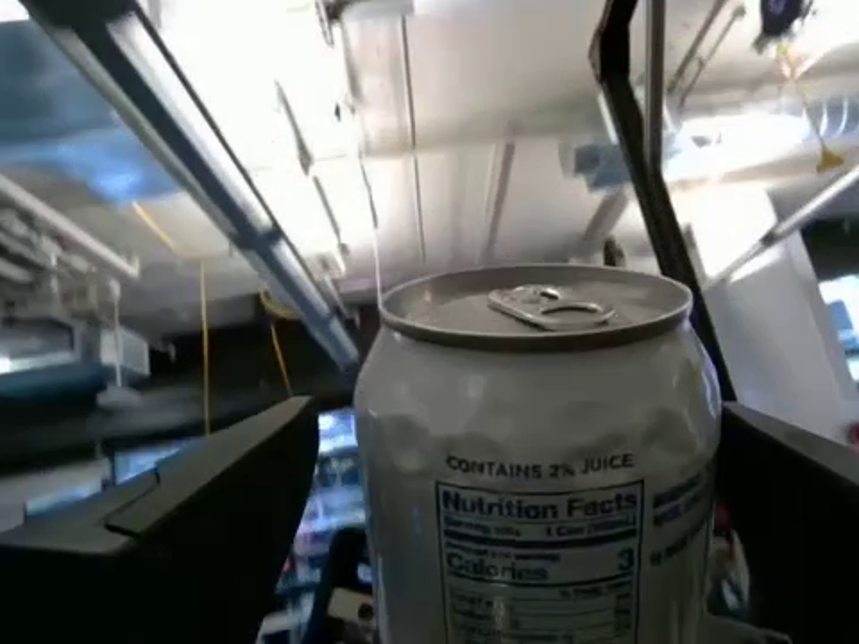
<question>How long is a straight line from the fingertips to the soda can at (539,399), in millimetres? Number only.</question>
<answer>36</answer>
